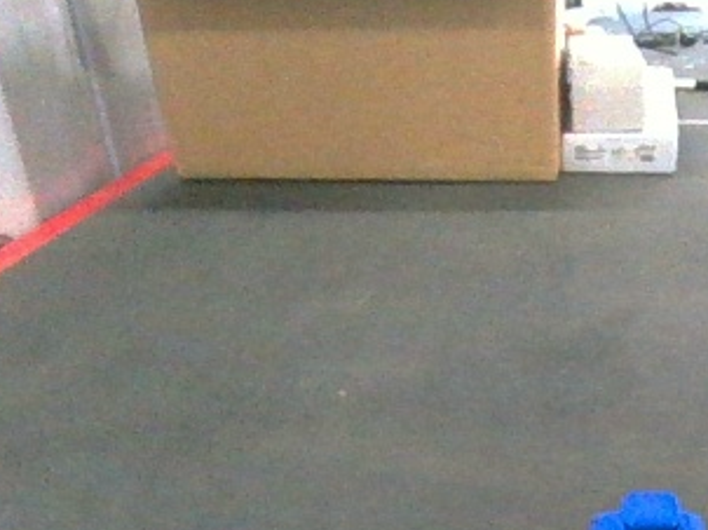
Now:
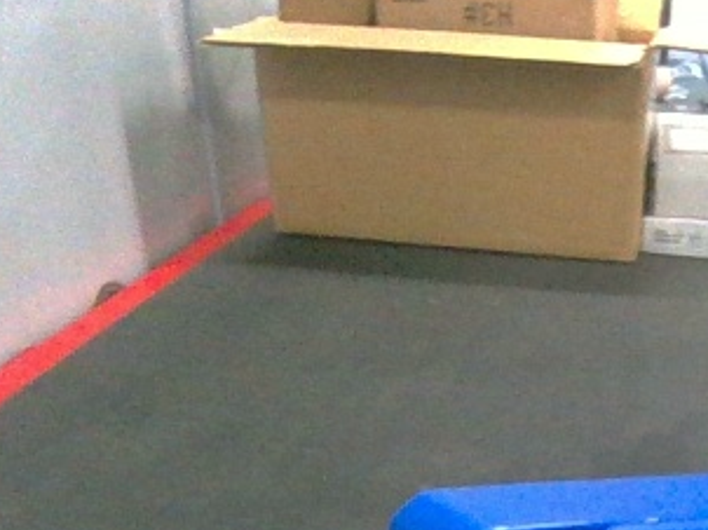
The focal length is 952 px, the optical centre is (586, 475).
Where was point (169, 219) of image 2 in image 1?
[60, 171]
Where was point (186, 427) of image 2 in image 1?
[82, 359]
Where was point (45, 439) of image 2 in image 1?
out of view
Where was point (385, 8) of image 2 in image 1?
out of view
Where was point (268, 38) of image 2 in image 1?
out of view
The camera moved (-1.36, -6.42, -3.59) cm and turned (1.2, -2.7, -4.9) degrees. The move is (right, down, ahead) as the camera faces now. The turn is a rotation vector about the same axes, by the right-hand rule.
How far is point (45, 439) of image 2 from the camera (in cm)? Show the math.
In image 1: out of view, so can't triangulate
Depth by eye ≈ 73.1 cm
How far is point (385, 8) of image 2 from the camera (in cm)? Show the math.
In image 1: out of view, so can't triangulate
Depth by eye ≈ 107.2 cm
